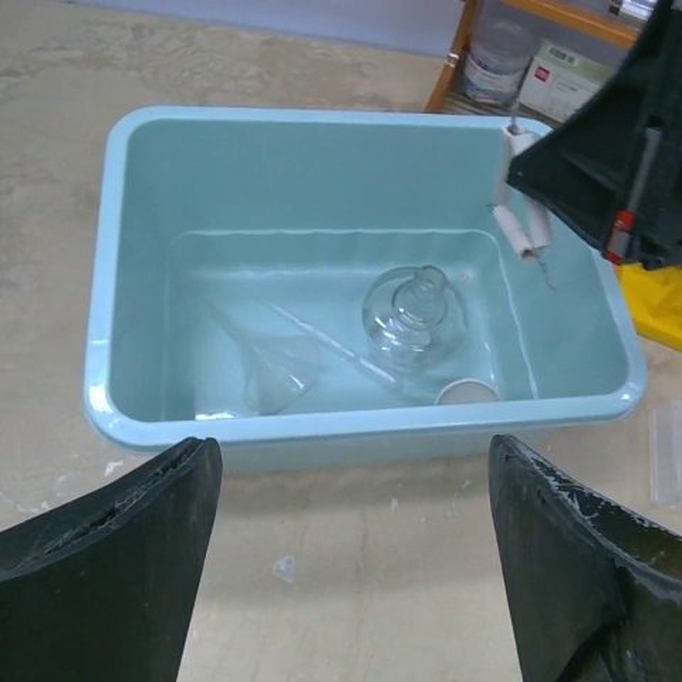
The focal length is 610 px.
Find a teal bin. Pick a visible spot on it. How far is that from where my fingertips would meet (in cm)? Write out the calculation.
Where the fingertips would meet: at (353, 446), depth ≈ 14.8 cm
Teal bin: at (267, 205), depth ≈ 43.4 cm
Forward = object depth - fingertip depth = 43.4 - 14.8 = 28.6 cm
Right of the fingertips ≈ -7.5 cm
Down from the fingertips ≈ -12.5 cm
Total distance = √(forward² + right² + down²) = √(28.6² + (-7.5)² + (-12.5)²) = 32.1 cm
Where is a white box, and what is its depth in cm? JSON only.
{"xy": [564, 77], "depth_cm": 56.2}
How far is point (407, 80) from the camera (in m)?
0.625
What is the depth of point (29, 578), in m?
0.067
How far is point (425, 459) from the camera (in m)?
0.443
